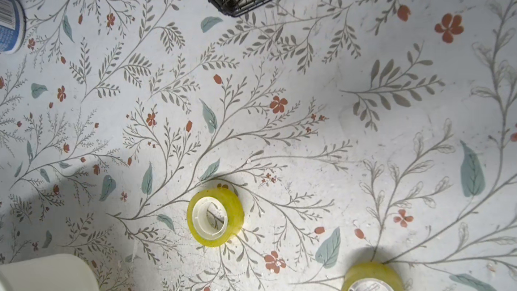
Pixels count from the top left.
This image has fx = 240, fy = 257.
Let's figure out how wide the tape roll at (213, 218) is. 2.0 inches.
